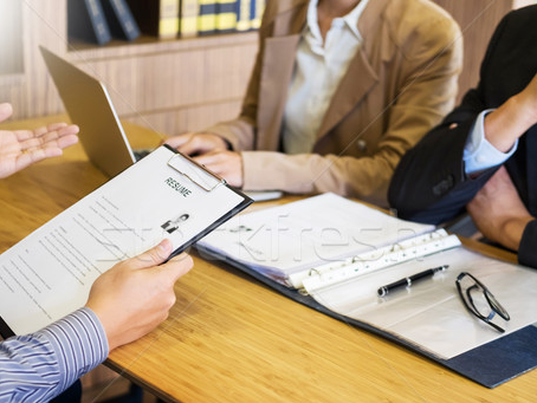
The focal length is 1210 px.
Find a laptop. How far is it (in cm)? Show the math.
Location: (91, 116)
Opposite edges: (41, 46), (123, 169)
Size in pixels = √((123 − 41)² + (169 − 46)²) = 148 px
True size ≈ 22.3 cm
Distance = focal length × true size ÷ size in pixels = 1210 × 22.3 ÷ 148 = 182.3 cm
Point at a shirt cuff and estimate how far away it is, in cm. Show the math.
Location: (78, 343)
Opposite edges: (72, 382), (79, 309)
Size in pixels = √((79 − 72)² + (382 − 309)²) = 73 px
True size ≈ 8.1 cm
Distance = focal length × true size ÷ size in pixels = 1210 × 8.1 ÷ 73 = 134.3 cm
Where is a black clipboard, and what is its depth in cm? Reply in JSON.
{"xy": [183, 170], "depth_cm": 150.5}
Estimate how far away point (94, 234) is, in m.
1.483
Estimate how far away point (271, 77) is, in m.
2.167
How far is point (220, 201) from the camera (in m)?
1.449
